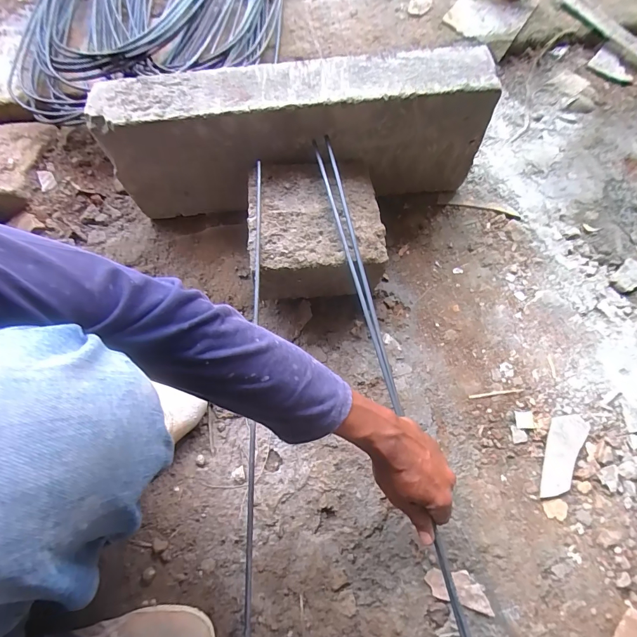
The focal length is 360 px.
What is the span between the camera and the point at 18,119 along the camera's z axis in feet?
2.405

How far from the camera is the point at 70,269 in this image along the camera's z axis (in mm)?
201

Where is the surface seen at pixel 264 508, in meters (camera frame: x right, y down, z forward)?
(-0.076, 0.270, 0.515)

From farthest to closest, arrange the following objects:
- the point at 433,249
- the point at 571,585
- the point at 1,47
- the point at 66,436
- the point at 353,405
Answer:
1. the point at 1,47
2. the point at 433,249
3. the point at 571,585
4. the point at 353,405
5. the point at 66,436

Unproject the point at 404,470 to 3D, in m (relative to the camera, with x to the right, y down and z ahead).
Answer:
(0.091, 0.161, 0.385)

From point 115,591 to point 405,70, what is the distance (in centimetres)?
78.9

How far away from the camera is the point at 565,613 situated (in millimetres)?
457

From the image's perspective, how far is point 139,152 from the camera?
53.9 centimetres

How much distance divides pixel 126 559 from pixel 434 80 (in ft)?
2.508

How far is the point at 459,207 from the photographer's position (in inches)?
25.91

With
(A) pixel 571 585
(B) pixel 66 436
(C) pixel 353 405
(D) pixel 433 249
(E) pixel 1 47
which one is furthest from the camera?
(E) pixel 1 47

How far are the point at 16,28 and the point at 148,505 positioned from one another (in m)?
1.109

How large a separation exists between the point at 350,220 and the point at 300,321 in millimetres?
186

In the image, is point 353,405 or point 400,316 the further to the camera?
point 400,316

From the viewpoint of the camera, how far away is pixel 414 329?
0.586m

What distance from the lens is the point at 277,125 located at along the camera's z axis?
1.696ft

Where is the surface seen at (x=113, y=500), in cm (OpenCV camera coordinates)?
(-8.6, 7.6, 15.1)

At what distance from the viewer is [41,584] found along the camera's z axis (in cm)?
12.7

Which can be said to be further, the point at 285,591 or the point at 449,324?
the point at 449,324

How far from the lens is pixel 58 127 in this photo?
28.29 inches

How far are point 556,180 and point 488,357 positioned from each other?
1.262 feet

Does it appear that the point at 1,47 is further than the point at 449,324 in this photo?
Yes

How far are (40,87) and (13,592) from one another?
92.7cm
